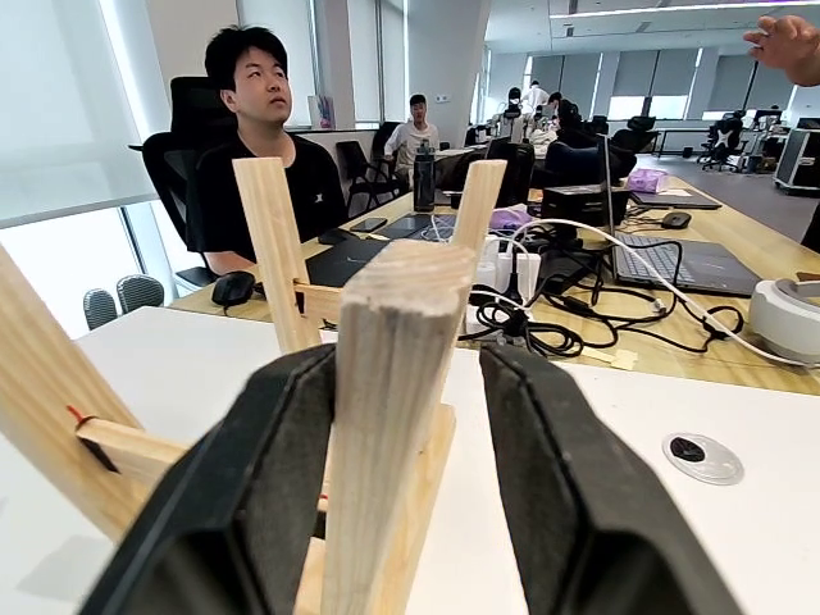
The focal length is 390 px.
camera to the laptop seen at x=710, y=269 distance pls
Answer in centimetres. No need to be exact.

Approximately 74 centimetres.

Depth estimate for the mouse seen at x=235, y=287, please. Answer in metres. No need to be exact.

Its depth is about 0.65 metres.

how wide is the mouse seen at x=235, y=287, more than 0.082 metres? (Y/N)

N

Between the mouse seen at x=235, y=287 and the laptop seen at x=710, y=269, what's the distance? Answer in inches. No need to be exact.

My estimate is 34 inches.

